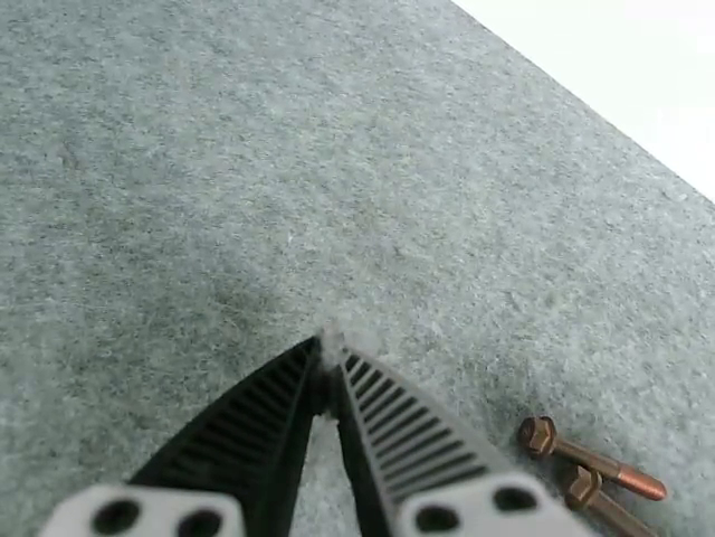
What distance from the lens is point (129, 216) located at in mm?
239

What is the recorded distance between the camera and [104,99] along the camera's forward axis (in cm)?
27.7

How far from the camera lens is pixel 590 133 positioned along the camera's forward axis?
409mm

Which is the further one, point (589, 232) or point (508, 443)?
point (589, 232)

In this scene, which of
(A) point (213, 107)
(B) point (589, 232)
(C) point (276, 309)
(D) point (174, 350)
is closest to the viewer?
(D) point (174, 350)

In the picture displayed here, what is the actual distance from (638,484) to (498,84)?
31.0 centimetres

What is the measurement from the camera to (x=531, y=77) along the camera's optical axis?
1.425 ft

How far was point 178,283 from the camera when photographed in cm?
22.6

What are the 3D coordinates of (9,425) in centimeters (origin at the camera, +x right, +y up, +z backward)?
(-12.2, -5.5, -17.7)

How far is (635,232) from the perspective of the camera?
35.1cm

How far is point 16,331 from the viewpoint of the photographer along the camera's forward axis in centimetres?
19.5

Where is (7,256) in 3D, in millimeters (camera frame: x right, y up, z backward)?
(-146, 6, -211)

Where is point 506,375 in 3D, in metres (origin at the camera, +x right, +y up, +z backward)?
(0.074, -0.052, -0.249)

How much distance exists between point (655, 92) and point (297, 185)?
0.312 m

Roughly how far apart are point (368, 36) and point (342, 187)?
172 millimetres

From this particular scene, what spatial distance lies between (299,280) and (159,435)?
0.305ft

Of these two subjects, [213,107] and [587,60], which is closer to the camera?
[213,107]

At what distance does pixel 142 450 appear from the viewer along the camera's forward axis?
0.184 m

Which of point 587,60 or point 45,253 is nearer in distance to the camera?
point 45,253

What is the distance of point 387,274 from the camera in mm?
264

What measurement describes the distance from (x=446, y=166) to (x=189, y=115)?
162 millimetres

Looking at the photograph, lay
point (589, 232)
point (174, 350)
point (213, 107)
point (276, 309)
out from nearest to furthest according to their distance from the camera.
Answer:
point (174, 350) < point (276, 309) < point (213, 107) < point (589, 232)

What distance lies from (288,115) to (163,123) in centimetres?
7.5
